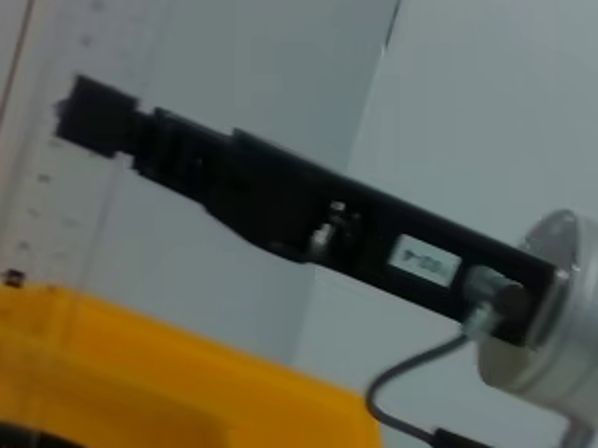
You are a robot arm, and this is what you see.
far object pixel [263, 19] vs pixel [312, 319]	pixel [312, 319]
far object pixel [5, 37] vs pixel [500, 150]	pixel [500, 150]
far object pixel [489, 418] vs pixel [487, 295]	pixel [489, 418]
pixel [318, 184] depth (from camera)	14.7in
